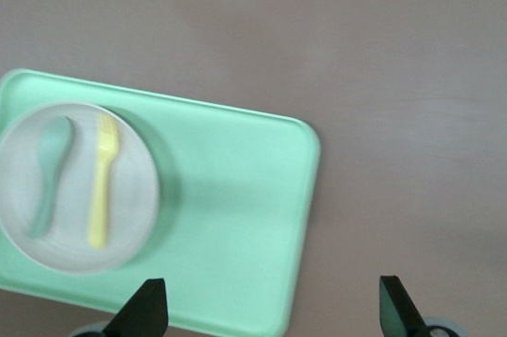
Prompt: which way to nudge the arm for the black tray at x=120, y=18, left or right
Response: can't see any black tray

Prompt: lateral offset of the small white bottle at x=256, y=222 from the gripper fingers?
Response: no small white bottle in view

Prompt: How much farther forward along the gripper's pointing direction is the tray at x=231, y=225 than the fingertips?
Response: 25.1 centimetres

